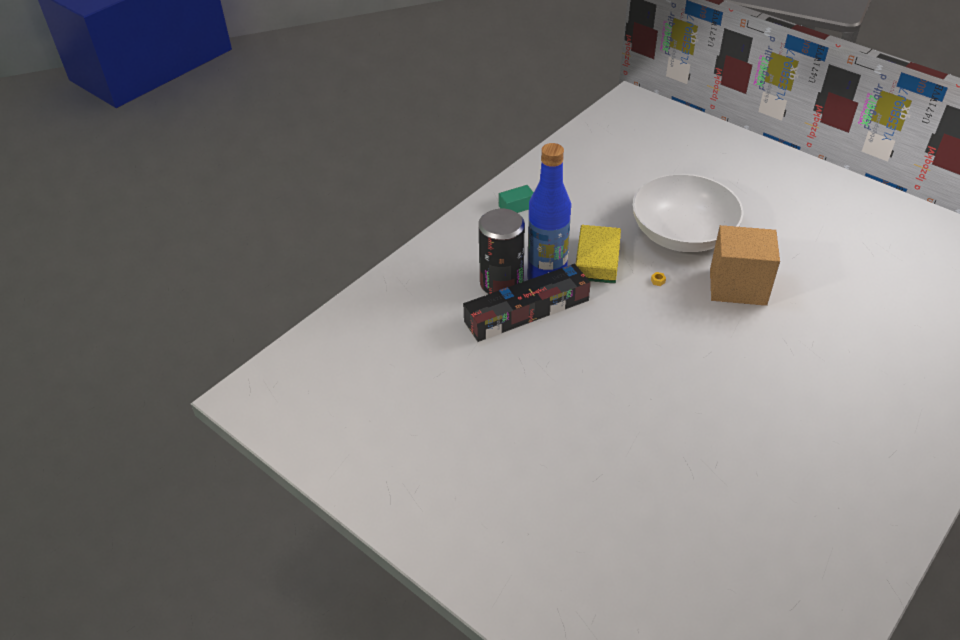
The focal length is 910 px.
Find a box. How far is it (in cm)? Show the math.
Location: (744, 265)
Endpoints: (741, 303), (748, 227)
Span in the image = sqrt((748 - 741)^2 + (303 - 227)^2) = 76 px
True span: about 11.0 cm
Distance from the camera = focal length * true span / span in the image = 910 * 11.0 / 76 = 131.7 cm
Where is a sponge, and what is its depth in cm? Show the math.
Location: (598, 253)
Endpoints: (577, 251), (618, 256)
Span in the image = sqrt((618 - 577)^2 + (256 - 251)^2) = 41 px
True span: about 6.1 cm
Distance from the camera = focal length * true span / span in the image = 910 * 6.1 / 41 = 135.4 cm
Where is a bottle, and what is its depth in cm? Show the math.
Location: (549, 216)
Endpoints: (529, 211), (570, 212)
Span in the image = sqrt((570 - 529)^2 + (212 - 211)^2) = 41 px
True span: about 5.7 cm
Distance from the camera = focal length * true span / span in the image = 910 * 5.7 / 41 = 126.5 cm
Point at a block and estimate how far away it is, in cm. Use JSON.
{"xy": [515, 199], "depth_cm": 146.5}
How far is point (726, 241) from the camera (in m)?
1.294
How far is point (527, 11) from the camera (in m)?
3.783
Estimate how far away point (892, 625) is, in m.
0.985
